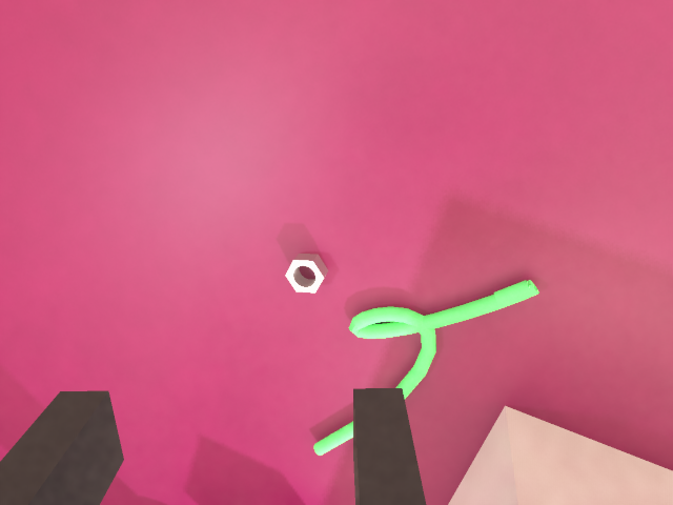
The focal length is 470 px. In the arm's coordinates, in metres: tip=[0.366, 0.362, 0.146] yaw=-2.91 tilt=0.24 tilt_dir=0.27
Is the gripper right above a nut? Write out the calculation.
Nut: at (302, 281)
Spot straight below the gripper: (338, 257)
Offset right in the image ~ -0.016 m
Offset up in the image ~ -0.012 m
Image right, in the arm's axes = (cos(yaw), sin(yaw)) = (cos(-2.91), sin(-2.91)) = (-0.973, -0.230)
Image up, in the arm's axes = (-sin(yaw), cos(yaw)) = (0.230, -0.973)
Move = offset right * image right + offset up * image up = -0.016 * (-0.973, -0.230) + (-0.012) * (0.230, -0.973) = (0.013, 0.015) m
Goal = tip + move = (0.366, 0.362) + (0.013, 0.015) = (0.379, 0.377) m
Length of the move = sqrt(0.013**2 + 0.015**2) = 0.01985 m
Lined up (within 0.02 m)? 0.01985 < 0.02, so yes
